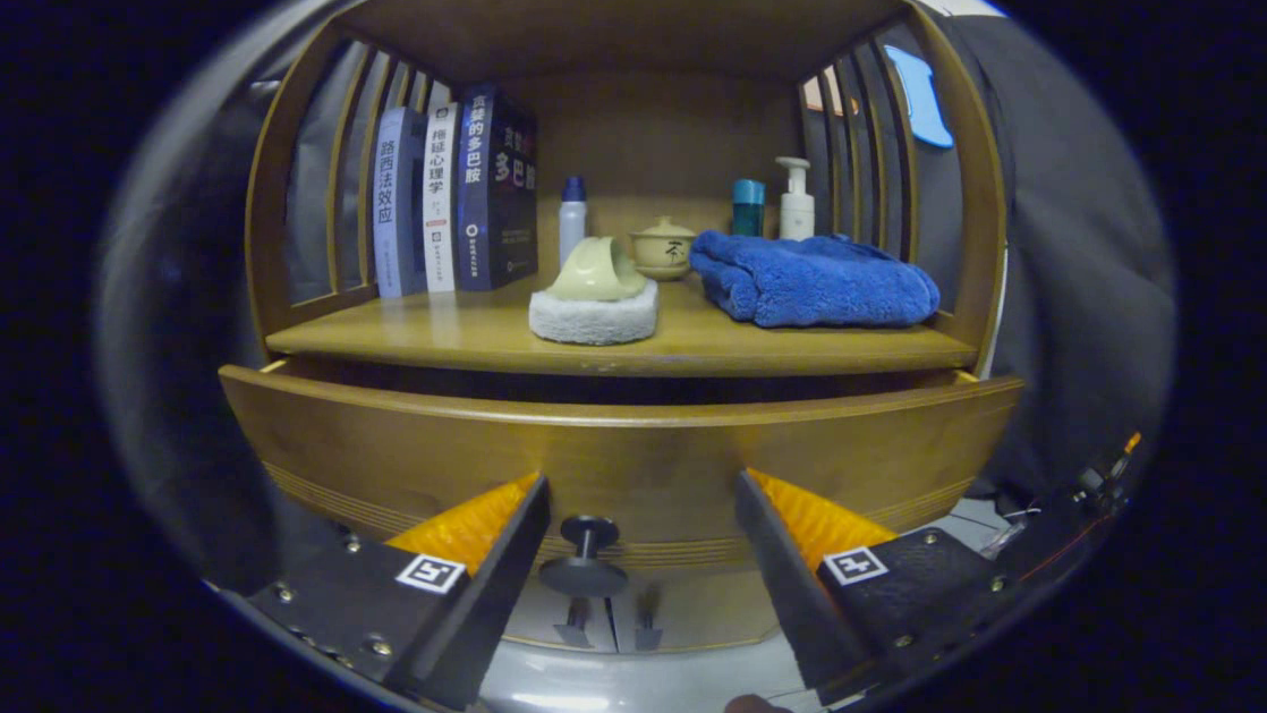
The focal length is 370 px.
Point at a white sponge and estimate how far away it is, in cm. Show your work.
Location: (567, 321)
Endpoints: (529, 322), (656, 310)
Size in pixels = sqrt((656 - 529)^2 + (322 - 310)^2) = 128 px
Actual size ≈ 7.3 cm
Depth = focal length * actual size / size in pixels = 370 * 7.3 / 128 = 21.1 cm
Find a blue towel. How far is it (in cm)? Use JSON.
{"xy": [818, 281], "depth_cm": 21.3}
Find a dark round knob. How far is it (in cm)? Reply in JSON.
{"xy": [576, 576], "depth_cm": 10.3}
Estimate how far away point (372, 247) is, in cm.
31.5
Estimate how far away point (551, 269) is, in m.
0.515
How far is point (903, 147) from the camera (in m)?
0.230
